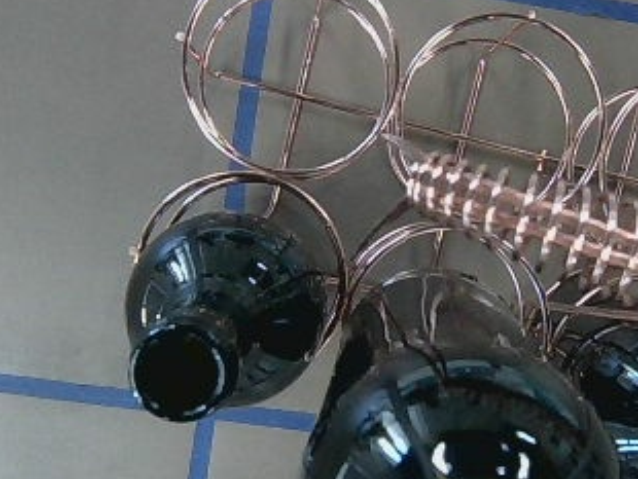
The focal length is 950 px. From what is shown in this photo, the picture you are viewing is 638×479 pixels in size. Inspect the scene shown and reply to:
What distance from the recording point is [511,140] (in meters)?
0.495

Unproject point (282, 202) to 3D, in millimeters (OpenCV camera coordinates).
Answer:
(-18, -19, 494)

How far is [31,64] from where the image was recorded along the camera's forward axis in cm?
50.2

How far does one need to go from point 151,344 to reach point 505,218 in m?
0.110

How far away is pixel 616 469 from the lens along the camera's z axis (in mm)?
203

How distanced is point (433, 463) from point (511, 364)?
0.033m

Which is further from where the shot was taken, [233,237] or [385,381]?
[233,237]

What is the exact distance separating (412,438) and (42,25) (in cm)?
37.8

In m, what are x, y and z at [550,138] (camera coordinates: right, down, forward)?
(0.122, -0.053, 0.494)

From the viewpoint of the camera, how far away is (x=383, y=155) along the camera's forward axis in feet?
1.632

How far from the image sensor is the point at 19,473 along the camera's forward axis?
20.16 inches

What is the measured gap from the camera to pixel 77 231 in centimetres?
50.5

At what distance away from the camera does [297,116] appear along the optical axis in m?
0.495

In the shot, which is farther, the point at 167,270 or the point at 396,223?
the point at 396,223

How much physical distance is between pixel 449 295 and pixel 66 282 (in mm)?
280

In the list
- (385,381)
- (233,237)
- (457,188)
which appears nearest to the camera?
(457,188)

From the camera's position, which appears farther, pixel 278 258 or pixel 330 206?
pixel 330 206

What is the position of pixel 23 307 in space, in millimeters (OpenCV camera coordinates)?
(-151, 35, 508)

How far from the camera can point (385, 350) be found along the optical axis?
231 mm

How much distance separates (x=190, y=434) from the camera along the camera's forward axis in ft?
1.669

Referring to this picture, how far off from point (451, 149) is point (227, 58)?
4.87 inches

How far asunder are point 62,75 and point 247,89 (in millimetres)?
92

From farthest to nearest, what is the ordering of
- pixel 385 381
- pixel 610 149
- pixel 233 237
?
pixel 610 149, pixel 233 237, pixel 385 381
